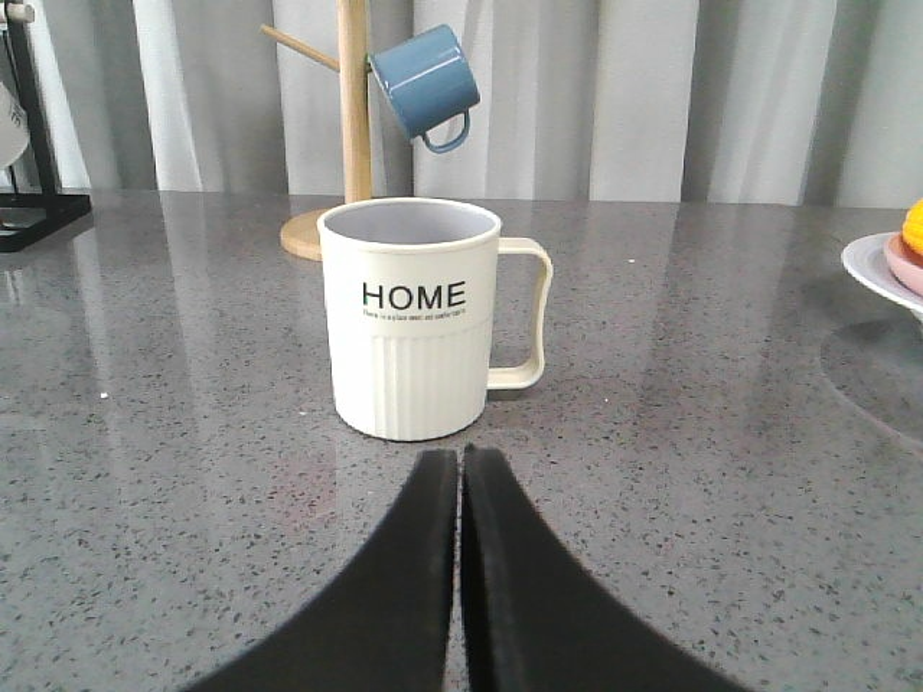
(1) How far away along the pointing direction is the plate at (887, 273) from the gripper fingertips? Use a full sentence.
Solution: Only counting the approach direction, the plate at (887, 273) is forward of the fingertip plane by 33.6 cm.
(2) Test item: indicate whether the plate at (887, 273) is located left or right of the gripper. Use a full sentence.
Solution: From the hand's current position, the plate at (887, 273) is to the right.
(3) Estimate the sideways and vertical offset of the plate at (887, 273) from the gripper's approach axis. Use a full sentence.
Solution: In the tool frame, pointing the fingers straight at the plate at (887, 273) calls for a shift of 27.3 cm to the right and 5.4 cm down.
